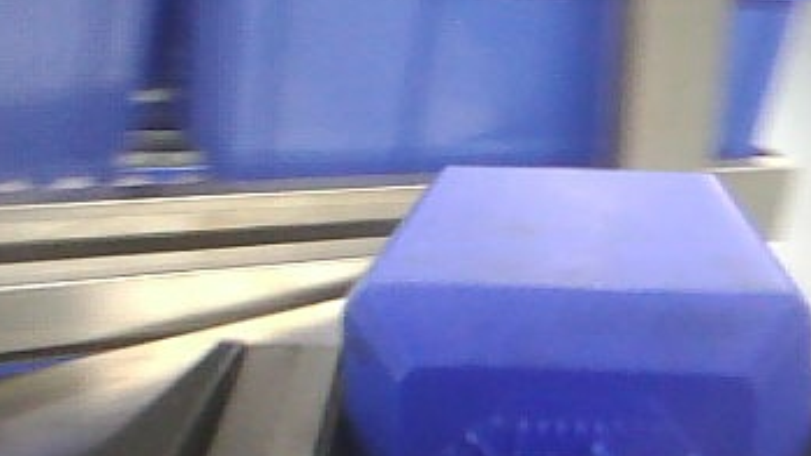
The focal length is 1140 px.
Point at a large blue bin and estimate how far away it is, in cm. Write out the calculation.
Position in the image: (579, 347)
Edges: (359, 451), (809, 451)
Size in pixels = 809 − 359 = 450 px
Actual size ≈ 3.9 cm
Distance from the camera = focal length × actual size ÷ size in pixels = 1140 × 3.9 ÷ 450 = 9.9 cm
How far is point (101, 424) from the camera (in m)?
0.63
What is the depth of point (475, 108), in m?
0.81
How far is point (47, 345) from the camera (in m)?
0.66
